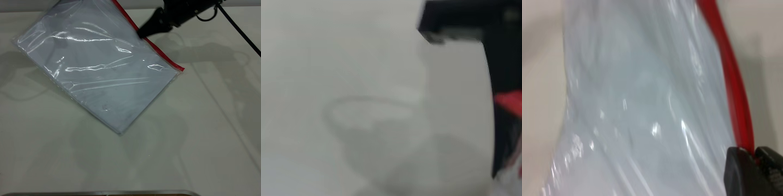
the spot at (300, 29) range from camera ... 49 cm.
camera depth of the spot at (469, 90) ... 47 cm.
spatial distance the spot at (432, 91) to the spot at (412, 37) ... 7 cm.
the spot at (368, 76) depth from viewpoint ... 46 cm.
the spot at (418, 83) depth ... 47 cm.
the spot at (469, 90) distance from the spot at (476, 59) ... 5 cm.
